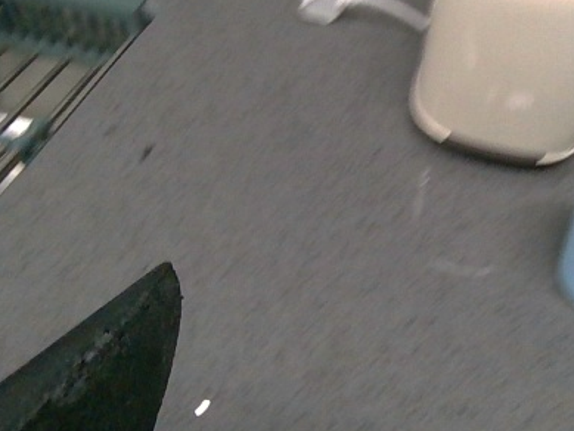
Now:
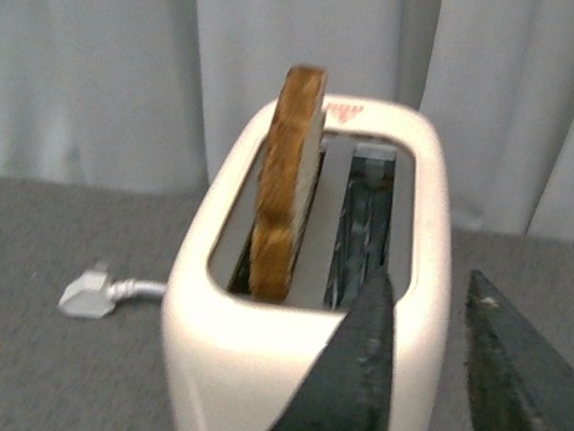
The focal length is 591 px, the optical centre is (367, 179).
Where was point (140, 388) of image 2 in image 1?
[369, 66]
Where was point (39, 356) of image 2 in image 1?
[291, 39]
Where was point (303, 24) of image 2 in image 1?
out of view
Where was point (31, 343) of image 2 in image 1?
[283, 31]
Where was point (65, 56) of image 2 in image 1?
out of view
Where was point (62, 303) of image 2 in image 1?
[304, 5]
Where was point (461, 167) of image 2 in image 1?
out of view
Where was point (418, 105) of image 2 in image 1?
out of view
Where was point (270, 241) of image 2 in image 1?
out of view
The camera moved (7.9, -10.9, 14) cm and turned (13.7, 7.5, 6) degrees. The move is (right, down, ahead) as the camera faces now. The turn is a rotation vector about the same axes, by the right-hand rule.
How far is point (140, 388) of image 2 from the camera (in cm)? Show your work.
Match in image 1: (369, 66)
Lens distortion: small
Corrected for the turn = (369, 66) rotated by (-13.7, -7.5, -6) degrees = (287, 213)
Parallax in y = 213 - 388 = -175 px
Pixels from centre = 213 - 179 = 34 px
Depth = (focal length × move down - pixels from centre × move ahead) / parallax = (591 × (-10.9) - 34 × 14) / (-175) = (-6441.9 - 476) / (-175) = -6917.9 / (-175) = 39.5 cm
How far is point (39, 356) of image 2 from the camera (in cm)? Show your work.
Match in image 1: (291, 39)
Lens distortion: small
Corrected for the turn = (291, 39) rotated by (-13.7, -7.5, -6) degrees = (206, 194)
Parallax in x = 206 - 39 = 167 px
Pixels from centre = 206 - 367 = -161 px
Depth = (focal length × move right - pixels from centre × move ahead) / parallax = (591 × 7.9 - (-161) × 14) / 167 = (4668.9 - (-2254)) / 167 = 6922.9 / 167 = 41.5 cm
